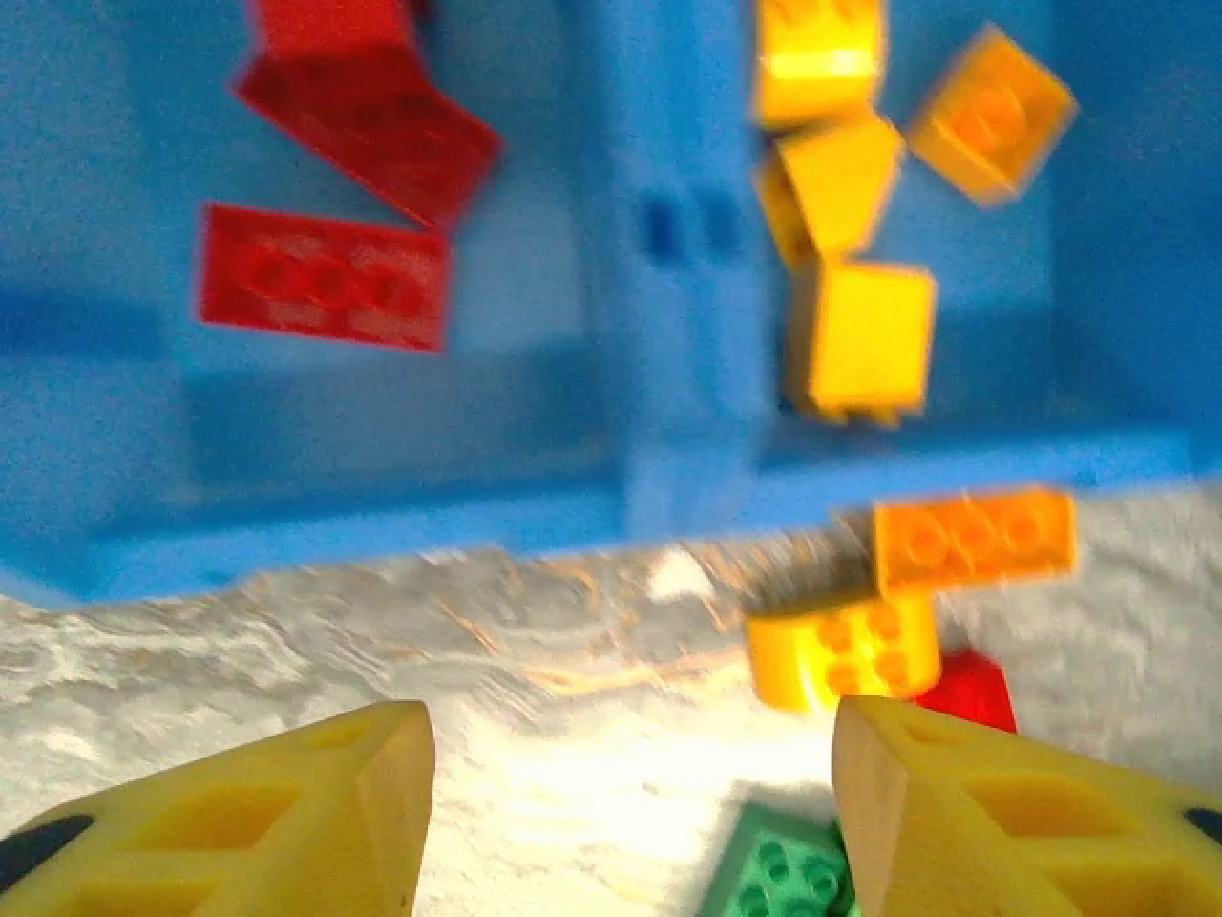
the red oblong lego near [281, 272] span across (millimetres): 31
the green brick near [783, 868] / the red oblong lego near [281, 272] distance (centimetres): 23.7
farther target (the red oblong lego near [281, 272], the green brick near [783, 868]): green brick
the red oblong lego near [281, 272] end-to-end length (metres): 0.064
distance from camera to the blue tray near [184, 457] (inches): 8.8
